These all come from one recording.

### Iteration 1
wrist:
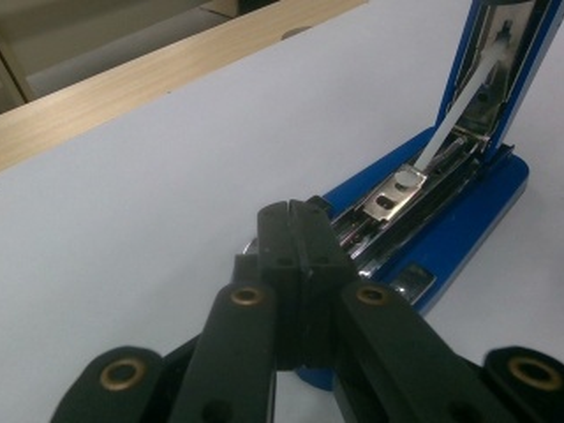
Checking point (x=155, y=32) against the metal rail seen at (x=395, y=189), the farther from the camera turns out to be point (x=155, y=32).
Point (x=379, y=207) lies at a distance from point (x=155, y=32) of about 60 inches.
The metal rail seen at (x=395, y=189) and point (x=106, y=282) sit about 4 inches from each other.
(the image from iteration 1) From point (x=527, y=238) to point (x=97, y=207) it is 7 inches.

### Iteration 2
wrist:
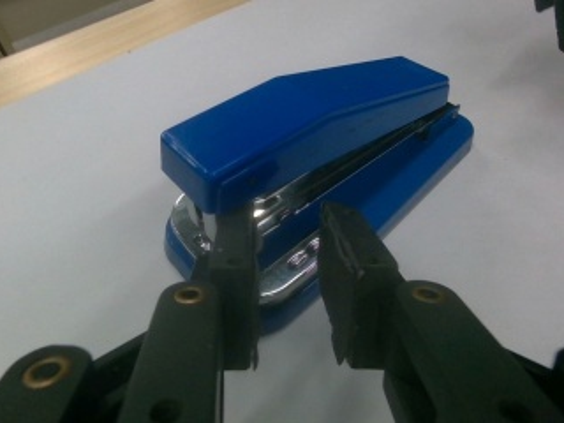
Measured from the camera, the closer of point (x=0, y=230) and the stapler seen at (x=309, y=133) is the stapler seen at (x=309, y=133).
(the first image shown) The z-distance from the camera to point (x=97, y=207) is 7 inches.
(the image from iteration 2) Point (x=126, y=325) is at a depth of 5 inches.
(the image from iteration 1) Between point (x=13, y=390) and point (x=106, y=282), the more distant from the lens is point (x=106, y=282).
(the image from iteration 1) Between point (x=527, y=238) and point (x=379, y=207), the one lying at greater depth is point (x=527, y=238).
